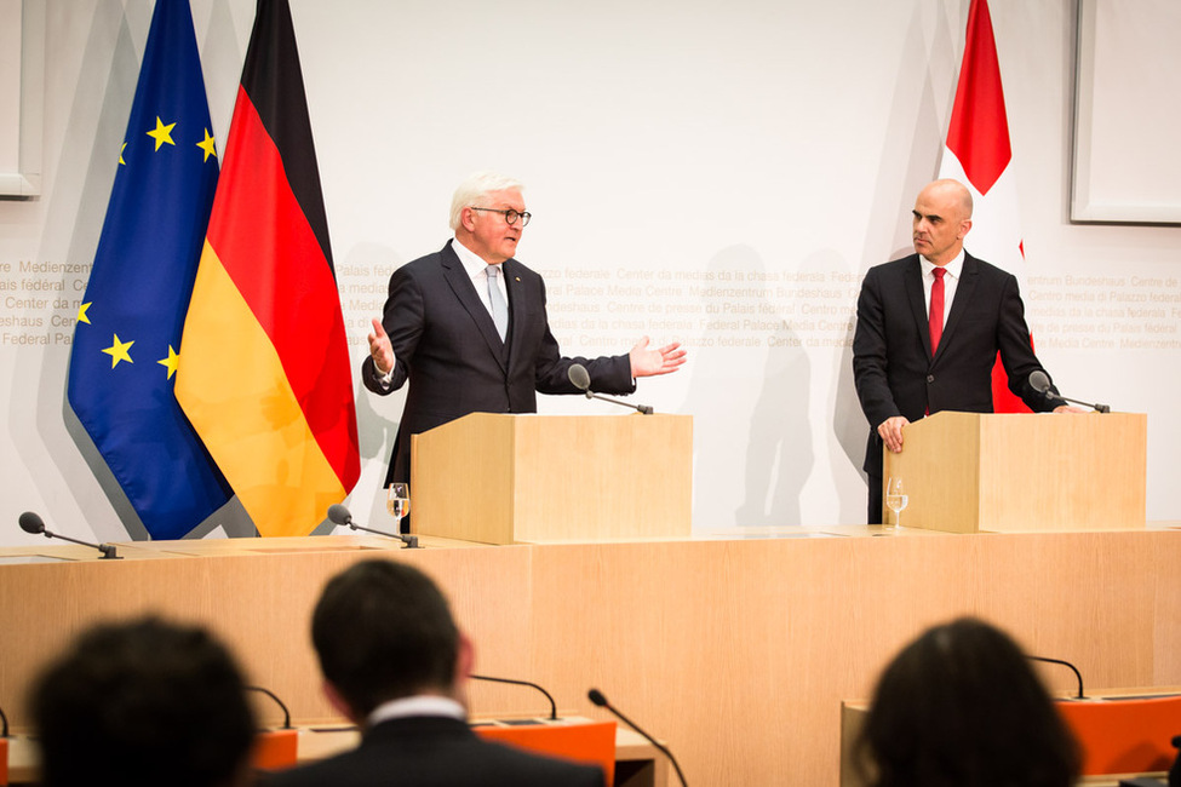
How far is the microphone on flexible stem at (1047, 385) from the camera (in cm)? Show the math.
Endpoints: (1031, 371), (1108, 413)
Real size ≈ 27.1 cm
Size in pixels = √((1108 − 1031)² + (413 − 371)²) = 88 px
Focal length ≈ 2650 px
Depth = focal length × real size ÷ size in pixels = 2650 × 27.1 ÷ 88 = 816.1 cm
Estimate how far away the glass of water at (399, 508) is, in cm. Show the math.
Endpoints: (400, 482), (400, 533)
Real size ≈ 13.8 cm
Size in pixels = 533 − 482 = 51 px
Depth = focal length × real size ÷ size in pixels = 2650 × 13.8 ÷ 51 = 717.1 cm
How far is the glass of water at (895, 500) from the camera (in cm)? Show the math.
Endpoints: (896, 477), (896, 528)
Real size ≈ 15.9 cm
Size in pixels = 528 − 477 = 51 px
Depth = focal length × real size ÷ size in pixels = 2650 × 15.9 ÷ 51 = 826.2 cm
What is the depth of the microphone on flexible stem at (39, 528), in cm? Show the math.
Endpoints: (18, 517), (122, 558)
Real size ≈ 26.6 cm
Size in pixels = √((122 − 18)² + (558 − 517)²) = 112 px
Depth = focal length × real size ÷ size in pixels = 2650 × 26.6 ÷ 112 = 629.4 cm
